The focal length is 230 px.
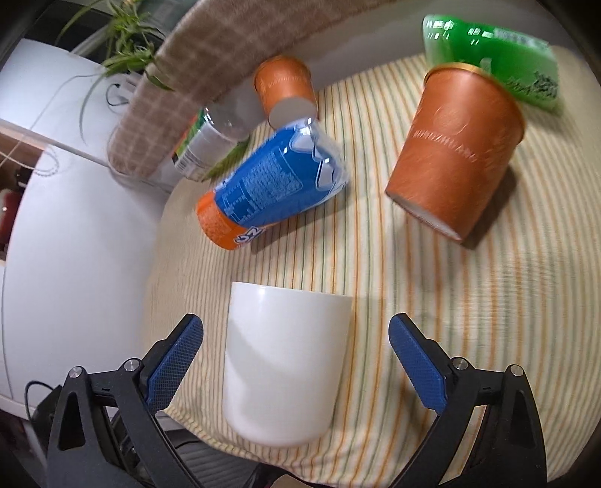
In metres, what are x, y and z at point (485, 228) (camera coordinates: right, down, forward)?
(0.110, -0.013, 0.101)

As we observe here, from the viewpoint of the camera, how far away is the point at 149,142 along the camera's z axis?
338 mm

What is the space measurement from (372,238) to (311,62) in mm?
232

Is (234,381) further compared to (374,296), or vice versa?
(374,296)

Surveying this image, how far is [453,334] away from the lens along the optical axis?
3.93 inches

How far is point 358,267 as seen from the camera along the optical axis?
0.487 ft

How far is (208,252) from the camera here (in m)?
0.273

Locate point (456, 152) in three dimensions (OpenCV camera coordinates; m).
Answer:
(0.067, -0.041, 0.074)

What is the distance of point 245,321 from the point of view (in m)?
0.106

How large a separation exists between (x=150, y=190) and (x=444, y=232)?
59.5 centimetres

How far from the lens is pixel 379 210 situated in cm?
14.9

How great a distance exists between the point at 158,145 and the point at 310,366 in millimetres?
448

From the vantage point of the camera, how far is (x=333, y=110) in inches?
7.93

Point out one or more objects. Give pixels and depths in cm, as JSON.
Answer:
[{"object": "white cup", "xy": [286, 368], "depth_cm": 9.7}]

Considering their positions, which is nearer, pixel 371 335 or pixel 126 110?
pixel 371 335

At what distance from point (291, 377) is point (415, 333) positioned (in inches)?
2.35

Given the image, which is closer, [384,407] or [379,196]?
[384,407]

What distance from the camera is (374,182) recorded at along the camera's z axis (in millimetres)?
156
